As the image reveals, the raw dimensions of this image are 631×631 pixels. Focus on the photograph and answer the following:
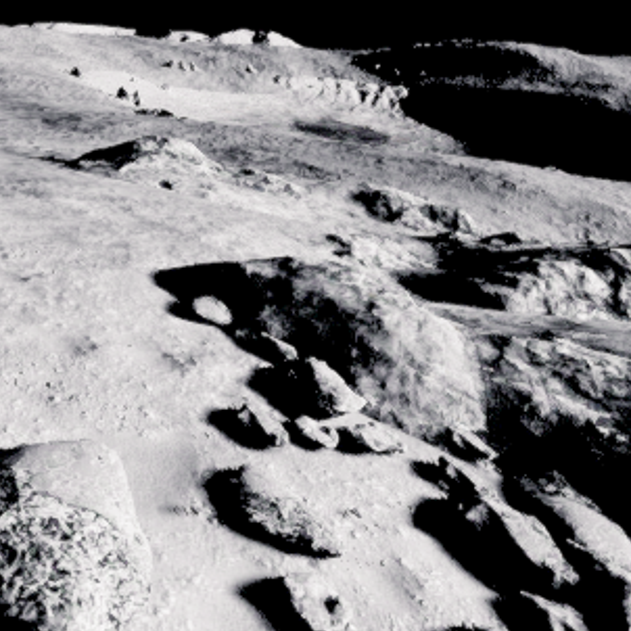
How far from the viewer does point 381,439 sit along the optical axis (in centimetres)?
734

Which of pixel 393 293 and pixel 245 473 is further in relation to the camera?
pixel 393 293

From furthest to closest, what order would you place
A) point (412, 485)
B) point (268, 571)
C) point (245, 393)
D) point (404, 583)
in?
point (245, 393) → point (412, 485) → point (404, 583) → point (268, 571)

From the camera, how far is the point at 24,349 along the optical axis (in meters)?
6.49

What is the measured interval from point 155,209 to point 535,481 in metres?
14.0

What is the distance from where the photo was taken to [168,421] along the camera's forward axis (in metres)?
6.20

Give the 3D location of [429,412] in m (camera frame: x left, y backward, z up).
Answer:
(-1.42, -8.83, -1.28)

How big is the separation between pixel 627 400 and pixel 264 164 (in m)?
45.7

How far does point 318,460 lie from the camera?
21.9ft

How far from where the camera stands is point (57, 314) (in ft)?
25.6

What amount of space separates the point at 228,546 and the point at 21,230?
8.58 m

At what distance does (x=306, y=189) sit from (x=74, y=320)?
31.1 meters

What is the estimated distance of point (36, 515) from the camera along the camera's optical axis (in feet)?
12.3

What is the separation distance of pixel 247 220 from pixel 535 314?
33.2 ft

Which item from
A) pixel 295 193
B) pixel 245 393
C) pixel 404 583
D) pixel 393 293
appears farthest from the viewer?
pixel 295 193

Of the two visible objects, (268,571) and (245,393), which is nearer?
(268,571)

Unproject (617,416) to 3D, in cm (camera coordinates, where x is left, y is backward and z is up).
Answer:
(-402, -967, -143)

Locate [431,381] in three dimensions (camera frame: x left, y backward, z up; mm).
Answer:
(-1490, -9187, -911)

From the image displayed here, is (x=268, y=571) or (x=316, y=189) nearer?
(x=268, y=571)

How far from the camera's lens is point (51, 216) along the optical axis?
527 inches

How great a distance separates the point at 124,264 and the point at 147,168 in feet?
69.5

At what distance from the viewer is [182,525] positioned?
4.75 m

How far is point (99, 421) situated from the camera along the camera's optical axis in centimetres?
569
